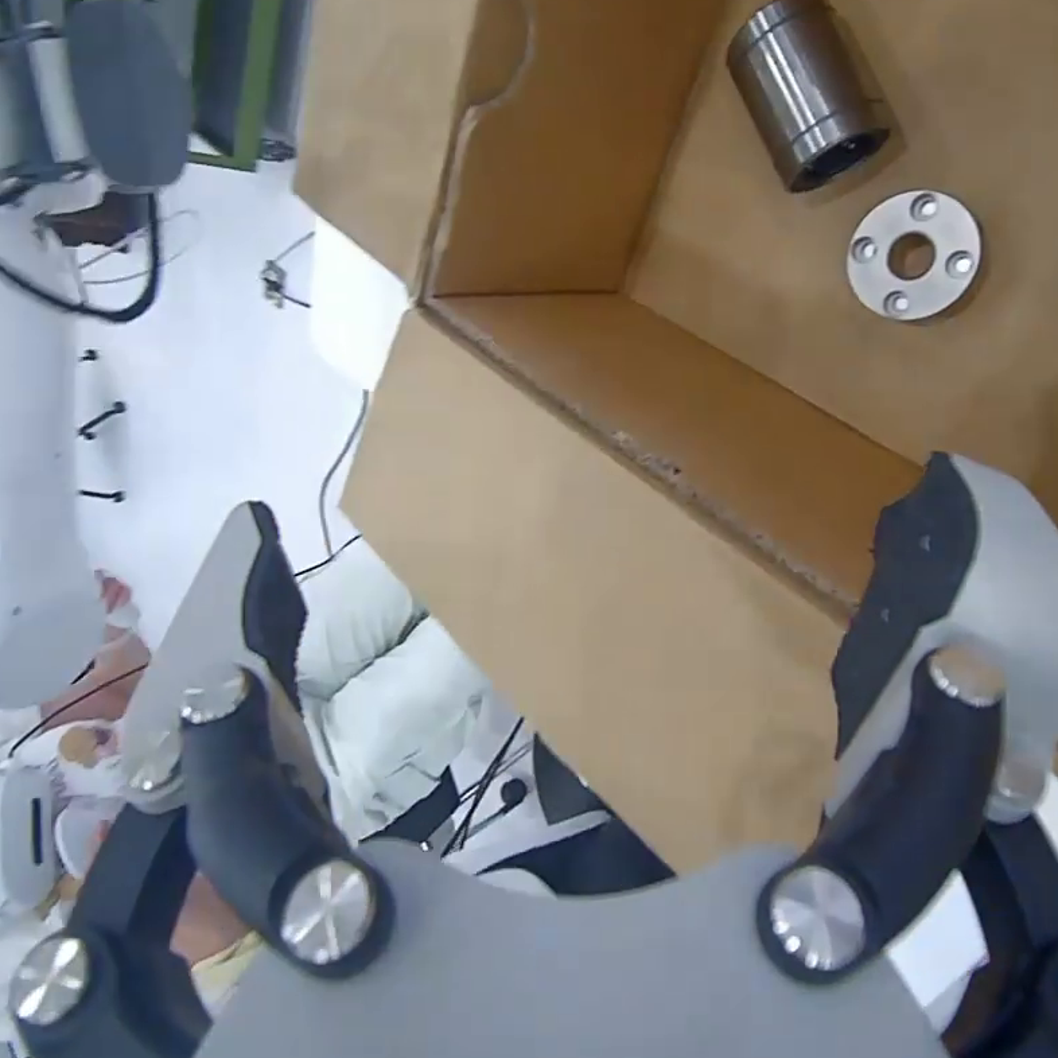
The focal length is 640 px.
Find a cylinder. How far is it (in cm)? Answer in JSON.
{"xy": [812, 108], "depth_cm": 27.2}
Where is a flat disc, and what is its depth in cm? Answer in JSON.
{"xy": [915, 255], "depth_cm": 29.6}
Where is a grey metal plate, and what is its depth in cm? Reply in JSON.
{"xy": [595, 998], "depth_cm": 5.1}
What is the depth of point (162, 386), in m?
2.584
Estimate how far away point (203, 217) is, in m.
2.138
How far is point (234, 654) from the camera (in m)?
0.087
